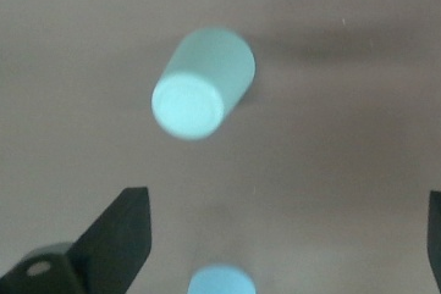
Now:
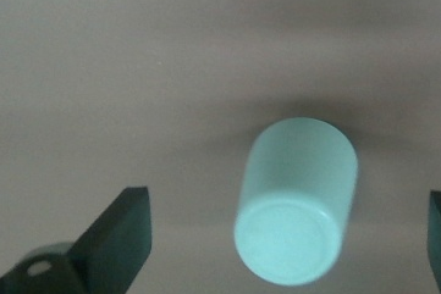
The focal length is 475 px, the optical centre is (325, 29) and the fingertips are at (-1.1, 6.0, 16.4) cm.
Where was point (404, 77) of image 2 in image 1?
out of view
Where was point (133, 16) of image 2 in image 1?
out of view
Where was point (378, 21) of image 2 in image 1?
out of view
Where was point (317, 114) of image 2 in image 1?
[222, 24]
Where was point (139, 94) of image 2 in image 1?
[90, 12]
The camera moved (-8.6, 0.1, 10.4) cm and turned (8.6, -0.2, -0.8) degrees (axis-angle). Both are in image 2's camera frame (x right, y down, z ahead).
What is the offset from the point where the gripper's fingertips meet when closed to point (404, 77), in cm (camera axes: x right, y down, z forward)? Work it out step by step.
Match in image 1: out of view, so can't triangulate
Depth ≈ 31.1 cm
Right of the camera = (x − centre x) × depth / focal length = (404 − 325) × 31.1 / 475 = 5.2 cm
Down from the camera = (y − centre y) × depth / focal length = (77 − 29) × 31.1 / 475 = 3.1 cm
Offset = (right, down, depth) − fingertips = (5.2, 3.1, 31.1) − (-1.1, 6.0, 16.4) = (6.3, -2.9, 14.7) cm
If I closed now, would that point be between the fingertips? no
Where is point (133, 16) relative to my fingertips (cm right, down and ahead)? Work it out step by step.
Match in image 1: out of view, so can't triangulate
Depth ≈ 31.1 cm
Right of the camera = (x − centre x) × depth / focal length = (133 − 325) × 31.1 / 475 = -12.6 cm
Down from the camera = (y − centre y) × depth / focal length = (16 − 29) × 31.1 / 475 = -0.9 cm
Offset = (right, down, depth) − fingertips = (-12.6, -0.9, 31.1) − (-1.1, 6.0, 16.4) = (-11.5, -6.9, 14.7) cm
If I closed now, would that point be between the fingertips? no
